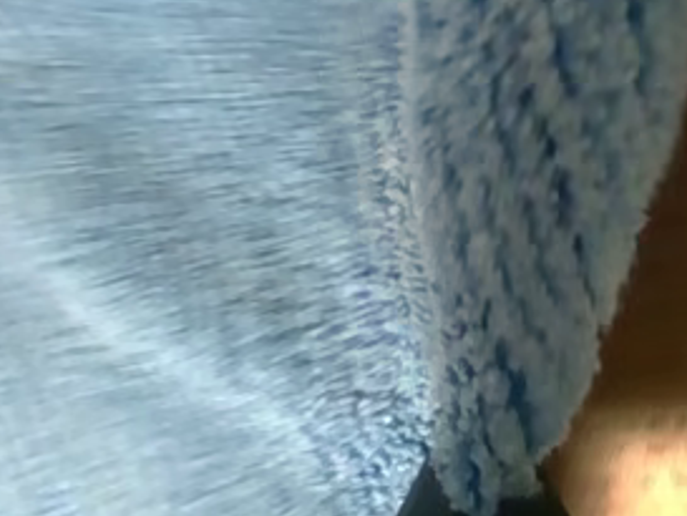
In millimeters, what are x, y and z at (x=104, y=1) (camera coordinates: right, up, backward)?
(-31, 34, -111)

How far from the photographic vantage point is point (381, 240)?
0.339 ft

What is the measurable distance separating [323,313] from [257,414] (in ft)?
0.076

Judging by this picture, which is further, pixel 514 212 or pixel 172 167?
pixel 172 167

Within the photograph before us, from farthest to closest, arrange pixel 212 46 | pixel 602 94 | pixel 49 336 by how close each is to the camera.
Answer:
pixel 49 336 > pixel 212 46 > pixel 602 94

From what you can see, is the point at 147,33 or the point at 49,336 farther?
the point at 49,336

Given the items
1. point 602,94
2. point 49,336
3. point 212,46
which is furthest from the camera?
point 49,336

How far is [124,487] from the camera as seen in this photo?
0.151m

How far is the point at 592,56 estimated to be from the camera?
0.081 meters

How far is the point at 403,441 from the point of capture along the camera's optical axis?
113 millimetres

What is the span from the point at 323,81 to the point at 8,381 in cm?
8.9

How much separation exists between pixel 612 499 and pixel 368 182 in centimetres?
5.0

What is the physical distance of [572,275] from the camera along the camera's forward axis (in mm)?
91

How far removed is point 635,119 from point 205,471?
0.299 ft

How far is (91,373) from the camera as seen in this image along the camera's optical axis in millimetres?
142

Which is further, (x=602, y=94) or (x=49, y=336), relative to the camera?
(x=49, y=336)

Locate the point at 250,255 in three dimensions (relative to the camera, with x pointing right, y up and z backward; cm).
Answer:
(-1.2, 0.1, -11.6)

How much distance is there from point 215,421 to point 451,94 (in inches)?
2.67

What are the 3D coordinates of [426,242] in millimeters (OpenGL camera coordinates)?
(10, 2, -99)

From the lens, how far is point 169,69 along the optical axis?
0.110 m

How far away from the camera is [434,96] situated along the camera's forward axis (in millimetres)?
92

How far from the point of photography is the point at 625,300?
8.9cm

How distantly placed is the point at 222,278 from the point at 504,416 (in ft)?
0.149
